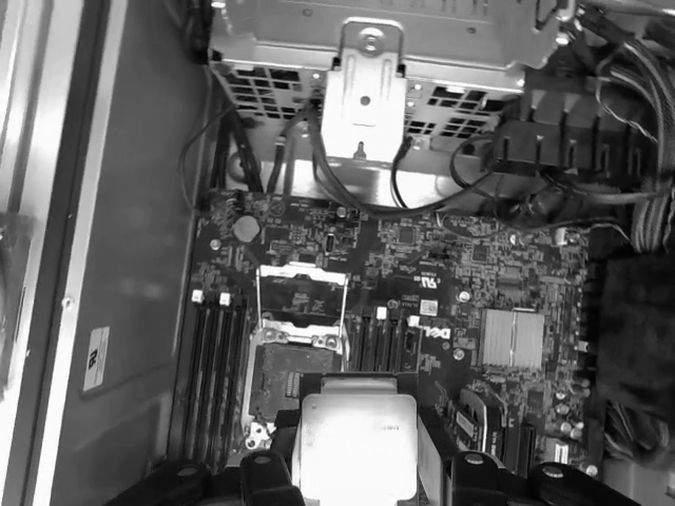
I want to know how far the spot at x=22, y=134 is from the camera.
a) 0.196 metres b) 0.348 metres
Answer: b) 0.348 metres
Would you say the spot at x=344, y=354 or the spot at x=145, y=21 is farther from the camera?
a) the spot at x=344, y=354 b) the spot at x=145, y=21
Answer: a) the spot at x=344, y=354
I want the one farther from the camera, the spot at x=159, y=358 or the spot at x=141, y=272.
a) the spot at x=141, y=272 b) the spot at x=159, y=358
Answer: b) the spot at x=159, y=358
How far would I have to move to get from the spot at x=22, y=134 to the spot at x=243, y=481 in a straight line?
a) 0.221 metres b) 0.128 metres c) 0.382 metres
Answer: c) 0.382 metres
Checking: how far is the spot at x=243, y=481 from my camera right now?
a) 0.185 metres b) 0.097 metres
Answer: b) 0.097 metres
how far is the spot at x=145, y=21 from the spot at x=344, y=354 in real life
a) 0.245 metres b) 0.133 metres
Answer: a) 0.245 metres
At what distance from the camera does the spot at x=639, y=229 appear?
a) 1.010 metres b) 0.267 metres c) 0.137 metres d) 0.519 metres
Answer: b) 0.267 metres
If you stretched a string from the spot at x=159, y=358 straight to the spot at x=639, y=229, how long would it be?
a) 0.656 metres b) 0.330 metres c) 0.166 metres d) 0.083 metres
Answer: b) 0.330 metres
